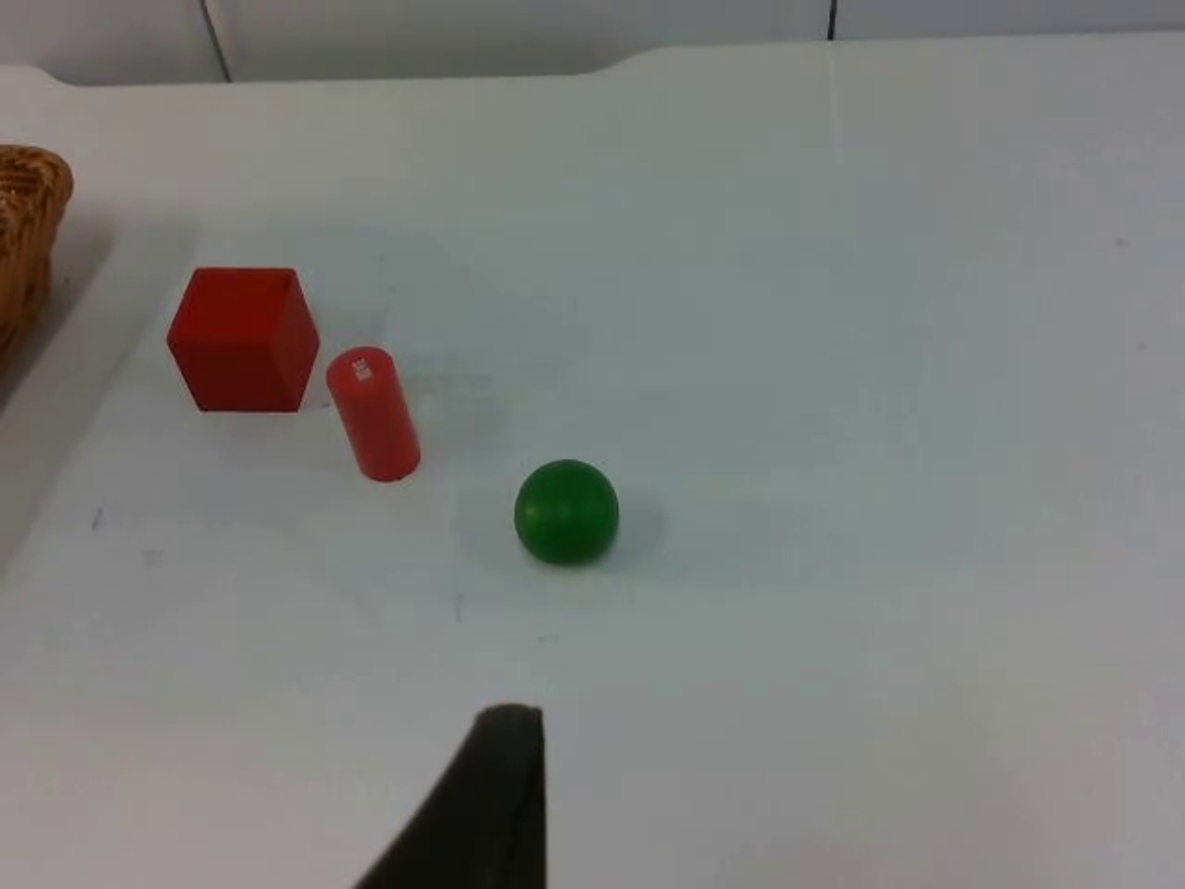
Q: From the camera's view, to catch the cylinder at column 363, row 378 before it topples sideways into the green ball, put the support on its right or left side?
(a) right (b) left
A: (a)
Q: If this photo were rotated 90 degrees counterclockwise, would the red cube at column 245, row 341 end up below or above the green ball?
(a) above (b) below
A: (b)
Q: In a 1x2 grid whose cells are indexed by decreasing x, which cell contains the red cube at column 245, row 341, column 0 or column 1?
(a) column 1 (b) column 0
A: (a)
